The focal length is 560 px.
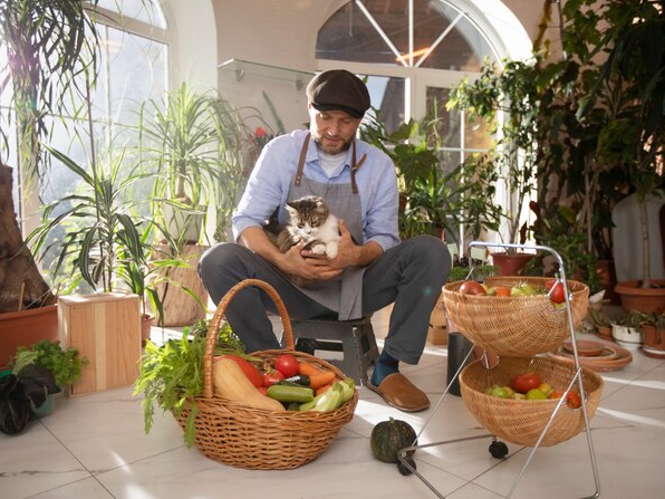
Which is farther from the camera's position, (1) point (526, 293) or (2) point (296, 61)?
(2) point (296, 61)

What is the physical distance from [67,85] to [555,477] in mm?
2041

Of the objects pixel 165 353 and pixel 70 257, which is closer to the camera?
pixel 165 353

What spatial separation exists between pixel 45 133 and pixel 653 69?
7.85 feet

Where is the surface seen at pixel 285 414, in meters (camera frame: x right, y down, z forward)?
(-0.12, 0.40, 1.37)

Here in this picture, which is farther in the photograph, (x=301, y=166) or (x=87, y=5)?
(x=87, y=5)

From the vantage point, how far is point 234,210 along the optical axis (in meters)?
3.27

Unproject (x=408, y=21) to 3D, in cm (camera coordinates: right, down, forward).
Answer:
(60, -179, 442)

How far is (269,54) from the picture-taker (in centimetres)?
361

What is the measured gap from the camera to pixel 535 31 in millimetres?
4462

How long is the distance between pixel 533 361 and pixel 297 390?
0.66m

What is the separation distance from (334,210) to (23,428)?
1.24 metres

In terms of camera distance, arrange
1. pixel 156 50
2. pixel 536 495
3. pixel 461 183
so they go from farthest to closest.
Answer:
pixel 461 183, pixel 156 50, pixel 536 495

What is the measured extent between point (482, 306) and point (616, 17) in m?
2.28

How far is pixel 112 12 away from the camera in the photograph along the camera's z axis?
315cm

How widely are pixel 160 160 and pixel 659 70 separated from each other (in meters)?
2.34

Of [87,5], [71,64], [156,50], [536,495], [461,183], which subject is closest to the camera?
[536,495]

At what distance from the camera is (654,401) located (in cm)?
198

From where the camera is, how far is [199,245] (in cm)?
307

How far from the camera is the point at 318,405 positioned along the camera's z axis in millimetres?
1449

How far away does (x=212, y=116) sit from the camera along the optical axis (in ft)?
10.6

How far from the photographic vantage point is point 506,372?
157cm

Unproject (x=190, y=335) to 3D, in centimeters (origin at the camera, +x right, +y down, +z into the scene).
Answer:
(-73, 44, 289)
